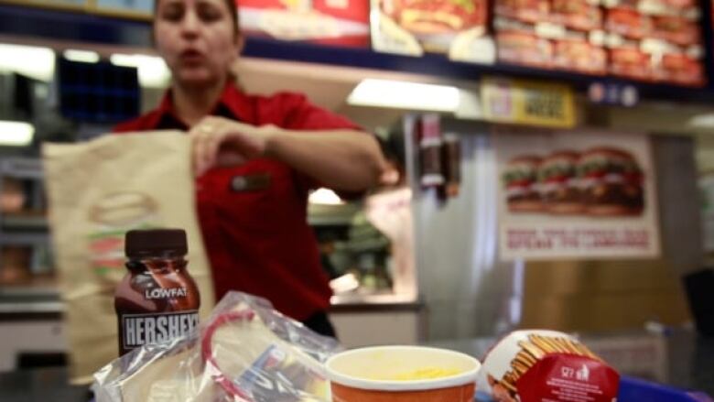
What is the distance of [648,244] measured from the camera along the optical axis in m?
2.65

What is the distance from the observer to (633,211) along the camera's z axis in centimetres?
262

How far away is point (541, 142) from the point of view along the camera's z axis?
255 centimetres

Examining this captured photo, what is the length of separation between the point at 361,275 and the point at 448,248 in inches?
16.0

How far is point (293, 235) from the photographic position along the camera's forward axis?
41.5 inches

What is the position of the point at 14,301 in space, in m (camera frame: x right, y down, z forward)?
(-1.35, 0.40, 2.23)

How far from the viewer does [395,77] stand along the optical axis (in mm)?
2158

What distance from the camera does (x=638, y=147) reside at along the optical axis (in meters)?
2.69

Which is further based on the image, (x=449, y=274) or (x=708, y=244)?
(x=708, y=244)

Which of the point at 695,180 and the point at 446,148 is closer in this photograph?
the point at 446,148

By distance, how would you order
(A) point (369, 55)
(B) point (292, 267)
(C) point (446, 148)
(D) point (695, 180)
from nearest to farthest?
1. (B) point (292, 267)
2. (A) point (369, 55)
3. (C) point (446, 148)
4. (D) point (695, 180)

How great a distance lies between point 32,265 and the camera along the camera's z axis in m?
2.34

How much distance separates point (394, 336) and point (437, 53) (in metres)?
1.08

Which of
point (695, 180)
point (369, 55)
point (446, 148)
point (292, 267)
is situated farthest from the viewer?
point (695, 180)

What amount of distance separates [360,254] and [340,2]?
3.49 feet

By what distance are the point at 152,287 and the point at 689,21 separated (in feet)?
9.28

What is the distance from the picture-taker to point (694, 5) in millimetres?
2594

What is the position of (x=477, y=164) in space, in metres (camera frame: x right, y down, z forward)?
(0.52, -0.16, 2.45)

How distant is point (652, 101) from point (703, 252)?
791mm

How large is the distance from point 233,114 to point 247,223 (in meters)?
0.21

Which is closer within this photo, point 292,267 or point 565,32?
point 292,267

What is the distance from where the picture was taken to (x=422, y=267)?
2.31 metres

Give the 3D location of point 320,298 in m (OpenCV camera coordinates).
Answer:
(-0.07, 0.18, 1.04)
